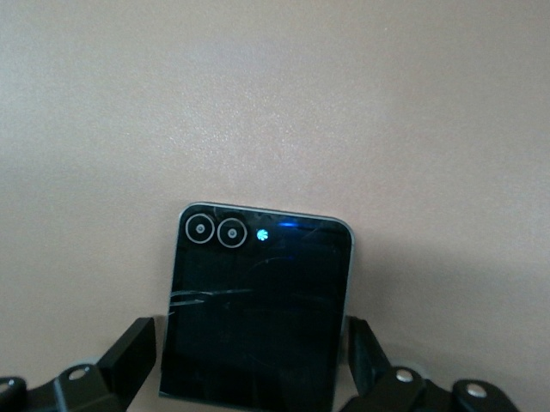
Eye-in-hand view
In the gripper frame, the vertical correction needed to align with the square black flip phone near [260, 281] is 3.2 centimeters up.
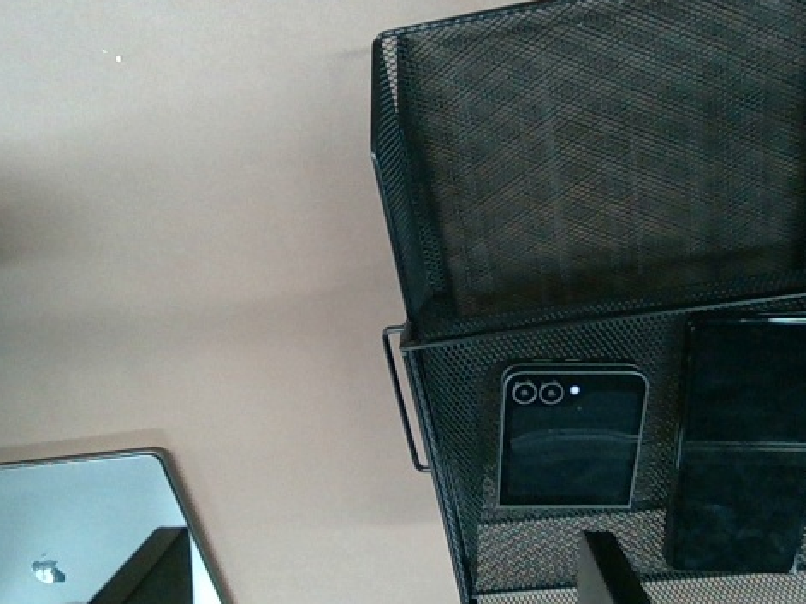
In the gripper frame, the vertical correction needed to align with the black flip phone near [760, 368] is 1.2 centimeters up.
